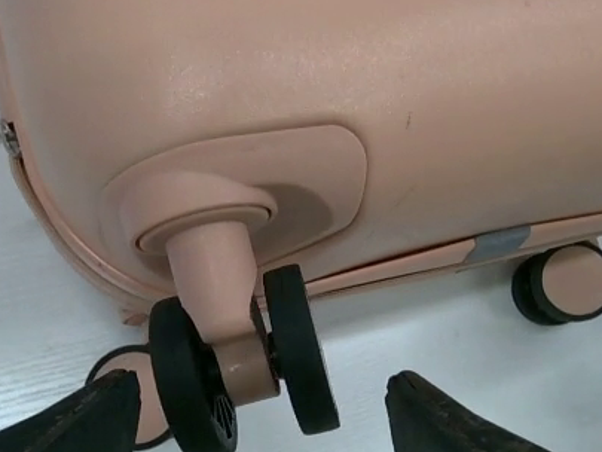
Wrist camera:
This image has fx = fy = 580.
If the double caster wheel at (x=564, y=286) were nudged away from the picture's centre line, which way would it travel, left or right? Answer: Right.
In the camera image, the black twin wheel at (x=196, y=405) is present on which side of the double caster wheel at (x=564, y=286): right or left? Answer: Left.
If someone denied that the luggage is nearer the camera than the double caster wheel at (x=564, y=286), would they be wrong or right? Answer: Wrong.
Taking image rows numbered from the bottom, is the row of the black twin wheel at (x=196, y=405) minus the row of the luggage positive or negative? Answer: Negative.
